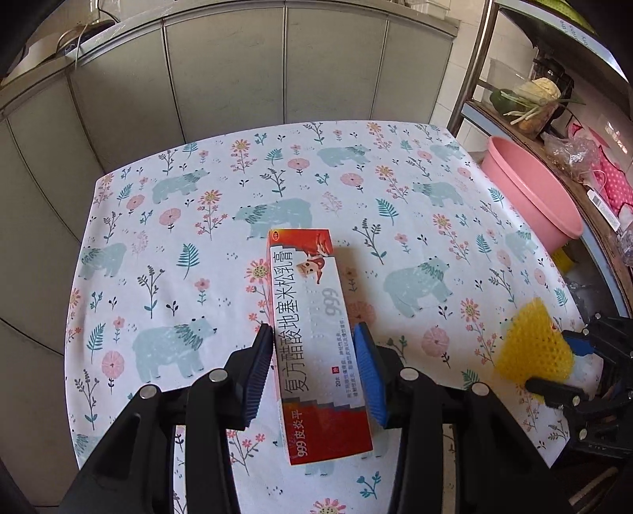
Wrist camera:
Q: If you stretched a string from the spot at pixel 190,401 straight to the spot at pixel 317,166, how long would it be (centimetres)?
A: 23.3 cm
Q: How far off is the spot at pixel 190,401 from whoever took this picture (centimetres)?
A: 6.3 cm
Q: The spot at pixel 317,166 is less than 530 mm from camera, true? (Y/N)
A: Y
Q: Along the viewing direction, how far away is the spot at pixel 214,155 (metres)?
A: 0.236 m
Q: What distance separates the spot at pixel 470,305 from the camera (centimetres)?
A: 16.6 cm
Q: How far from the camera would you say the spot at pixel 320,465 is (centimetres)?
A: 10.4 cm
